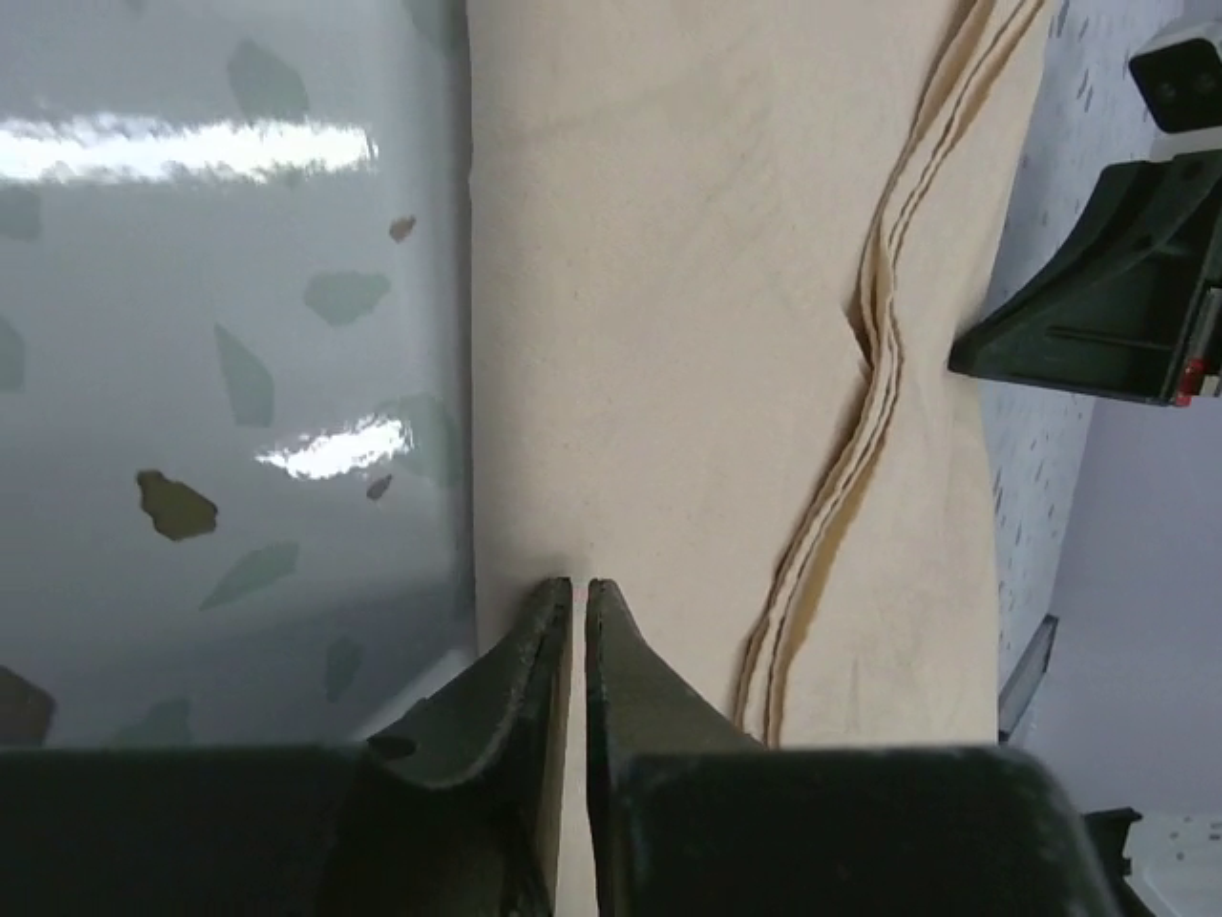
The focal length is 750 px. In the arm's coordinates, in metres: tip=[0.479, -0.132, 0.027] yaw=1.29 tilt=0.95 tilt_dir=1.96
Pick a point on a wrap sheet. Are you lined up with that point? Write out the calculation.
Wrap sheet: pixel (739, 201)
Where the gripper would land if lowered vertically: (560, 578)
Gap right in the picture ≈ 0.056 m
Gap up in the picture ≈ 0.074 m
Picture right, in the arm's axes = (cos(yaw), sin(yaw)) = (cos(1.29), sin(1.29)) = (0.277, 0.961)
Picture up, in the arm's axes = (-sin(yaw), cos(yaw)) = (-0.961, 0.277)
Move = gap right * picture right + gap up * picture up = 0.056 * (0.277, 0.961) + 0.074 * (-0.961, 0.277) = (-0.056, 0.074) m
Target = tip + move = (0.479, -0.132) + (-0.056, 0.074) = (0.423, -0.058) m
Distance to move = sqrt((-0.056)^2 + 0.074^2) = 0.093 m
Lined up (within 0.02 m)? 0.093 >= 0.02, so no
